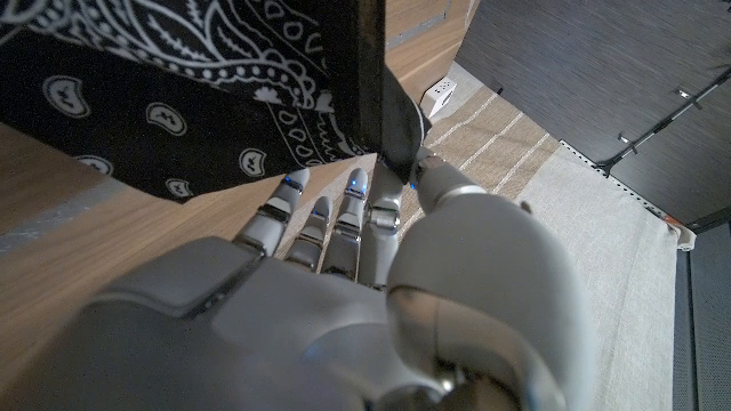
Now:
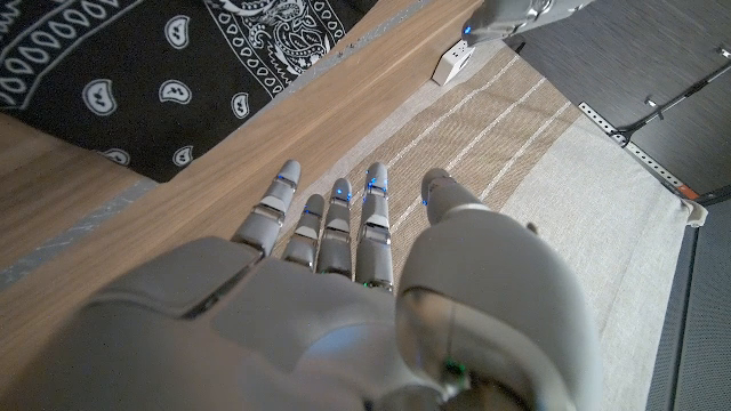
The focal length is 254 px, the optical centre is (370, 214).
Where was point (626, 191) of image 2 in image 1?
[613, 215]
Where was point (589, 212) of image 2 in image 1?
[580, 237]
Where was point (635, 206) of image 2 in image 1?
[624, 230]
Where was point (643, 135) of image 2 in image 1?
[621, 168]
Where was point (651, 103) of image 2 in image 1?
[624, 139]
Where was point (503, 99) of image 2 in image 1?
[485, 132]
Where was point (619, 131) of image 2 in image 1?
[599, 166]
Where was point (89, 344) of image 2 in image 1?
on the gripper
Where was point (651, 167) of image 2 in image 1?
[634, 198]
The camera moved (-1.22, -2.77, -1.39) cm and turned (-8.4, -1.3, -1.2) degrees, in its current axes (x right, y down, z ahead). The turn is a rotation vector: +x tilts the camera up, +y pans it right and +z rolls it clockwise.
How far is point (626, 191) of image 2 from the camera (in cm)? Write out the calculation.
In image 1: (613, 215)
Lens distortion: small
With the camera's turn undone = (613, 215) rotated by (8.4, 1.3, 1.2) degrees = (627, 182)
Disparity in y = 182 − 191 = -9 px, too small to triangulate
Depth by eye ≈ 75.4 cm
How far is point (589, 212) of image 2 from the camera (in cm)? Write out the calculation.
In image 1: (580, 237)
Lens distortion: small
With the camera's turn undone = (580, 237) rotated by (8.4, 1.3, 1.2) degrees = (589, 204)
Disparity in y = 204 − 212 = -8 px, too small to triangulate
Depth by eye ≈ 69.3 cm
